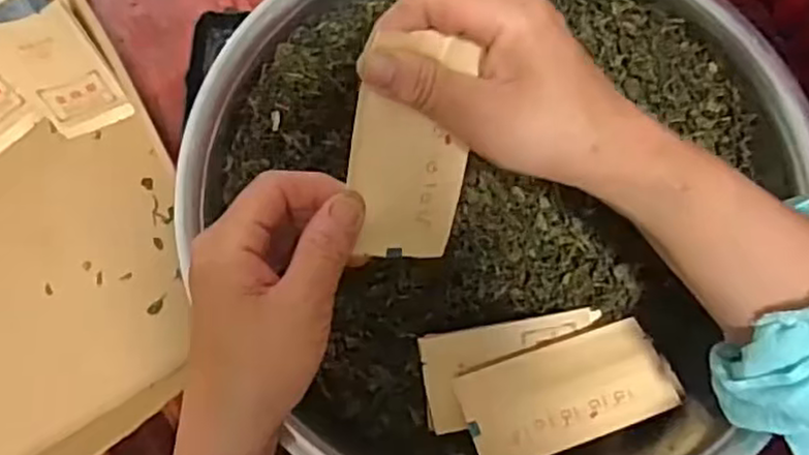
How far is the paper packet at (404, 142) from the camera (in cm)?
32.7
